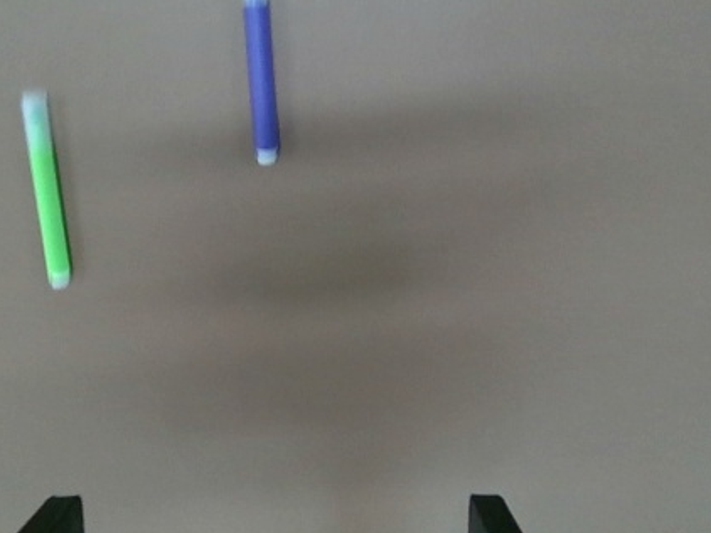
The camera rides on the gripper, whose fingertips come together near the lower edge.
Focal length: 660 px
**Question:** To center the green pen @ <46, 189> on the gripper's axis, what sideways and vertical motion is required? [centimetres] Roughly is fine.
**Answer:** Aligning the claw with the green pen @ <46, 189> in the gripper frame takes 18 centimetres to the left and 9 centimetres up.

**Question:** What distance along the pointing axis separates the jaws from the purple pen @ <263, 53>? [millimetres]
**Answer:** 255 millimetres along the approach axis.

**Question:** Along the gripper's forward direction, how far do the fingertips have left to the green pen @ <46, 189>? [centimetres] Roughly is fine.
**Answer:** The green pen @ <46, 189> is 29 centimetres ahead.

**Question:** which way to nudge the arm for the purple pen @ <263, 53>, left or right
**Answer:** For the purple pen @ <263, 53>, it's left.

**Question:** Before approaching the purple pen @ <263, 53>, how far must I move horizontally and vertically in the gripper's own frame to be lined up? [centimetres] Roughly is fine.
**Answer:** Shift 2 centimetres to the left and 17 centimetres up.

